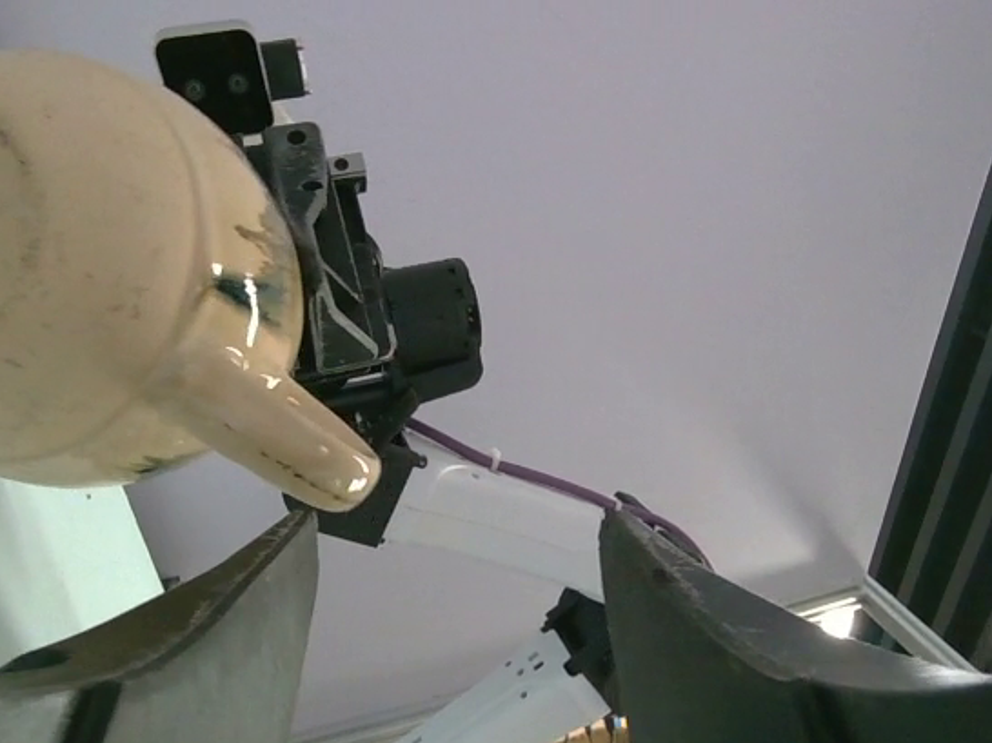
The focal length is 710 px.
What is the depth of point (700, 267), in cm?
72.0
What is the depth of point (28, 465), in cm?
15.5
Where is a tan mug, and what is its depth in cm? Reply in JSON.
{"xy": [91, 300], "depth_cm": 13.9}
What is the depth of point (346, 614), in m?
0.819
